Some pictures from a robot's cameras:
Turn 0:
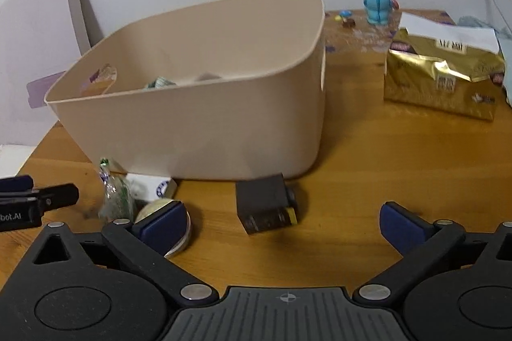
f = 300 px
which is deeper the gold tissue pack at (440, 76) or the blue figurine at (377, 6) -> blue figurine
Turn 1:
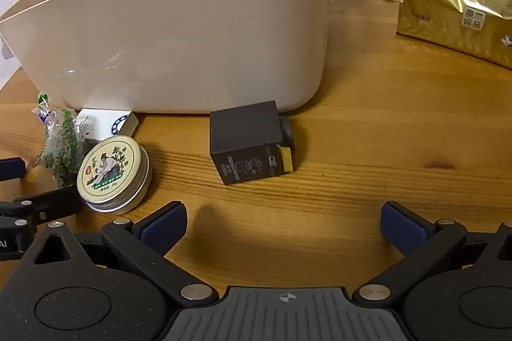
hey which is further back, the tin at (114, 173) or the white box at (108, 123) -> white box
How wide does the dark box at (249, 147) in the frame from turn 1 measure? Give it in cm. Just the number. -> 4.6
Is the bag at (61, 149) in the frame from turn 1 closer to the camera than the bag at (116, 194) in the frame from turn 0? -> Yep.
